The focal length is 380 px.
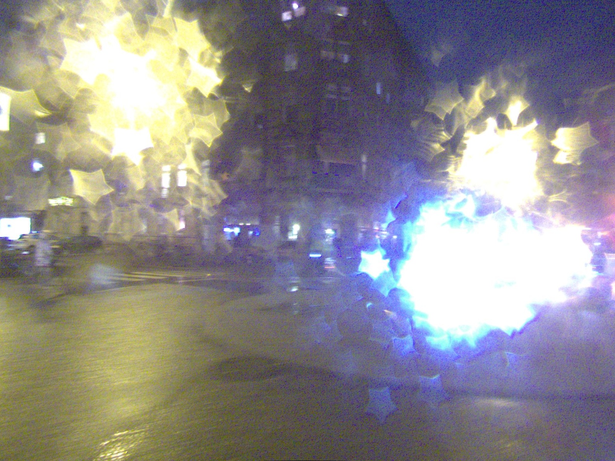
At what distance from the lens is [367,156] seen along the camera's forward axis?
27114mm

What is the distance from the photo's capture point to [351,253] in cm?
2409

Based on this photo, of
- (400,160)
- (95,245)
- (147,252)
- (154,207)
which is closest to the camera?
(147,252)

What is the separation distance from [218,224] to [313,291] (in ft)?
65.5

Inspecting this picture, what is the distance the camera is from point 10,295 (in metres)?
8.89

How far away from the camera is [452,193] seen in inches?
2246

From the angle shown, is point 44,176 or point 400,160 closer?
point 400,160

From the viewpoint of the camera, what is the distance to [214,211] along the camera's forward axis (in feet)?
93.2

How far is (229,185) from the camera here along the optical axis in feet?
90.3

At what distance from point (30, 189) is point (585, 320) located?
169 feet

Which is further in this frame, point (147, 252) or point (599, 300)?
point (147, 252)

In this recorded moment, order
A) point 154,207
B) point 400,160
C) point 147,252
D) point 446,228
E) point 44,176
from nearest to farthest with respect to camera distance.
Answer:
point 147,252, point 154,207, point 400,160, point 44,176, point 446,228

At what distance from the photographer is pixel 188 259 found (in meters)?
20.3

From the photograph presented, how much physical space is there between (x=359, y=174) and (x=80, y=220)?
28.7 meters

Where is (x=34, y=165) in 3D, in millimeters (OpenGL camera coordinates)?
(-30833, 7028, -42790)

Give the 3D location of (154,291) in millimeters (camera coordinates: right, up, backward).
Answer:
(-3980, -1528, -9861)

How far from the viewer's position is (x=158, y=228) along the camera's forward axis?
31774mm

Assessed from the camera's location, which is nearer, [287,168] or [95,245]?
[287,168]

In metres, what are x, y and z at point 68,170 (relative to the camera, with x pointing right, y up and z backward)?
(-24.06, 5.83, -38.20)

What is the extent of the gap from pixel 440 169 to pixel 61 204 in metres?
45.4

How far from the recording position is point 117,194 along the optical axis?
113 ft

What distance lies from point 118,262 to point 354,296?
57.3 ft

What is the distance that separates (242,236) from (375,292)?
18.4m
